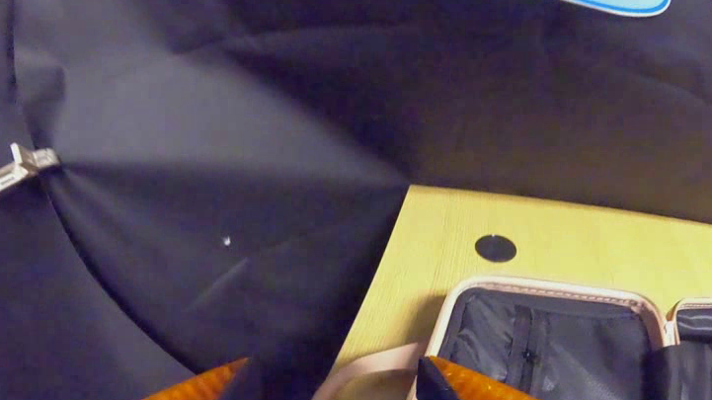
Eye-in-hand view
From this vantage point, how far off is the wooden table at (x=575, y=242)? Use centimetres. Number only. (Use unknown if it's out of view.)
39.1
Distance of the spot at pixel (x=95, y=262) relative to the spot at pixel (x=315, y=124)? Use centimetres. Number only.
36.7
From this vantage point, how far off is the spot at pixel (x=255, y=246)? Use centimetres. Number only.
49.7
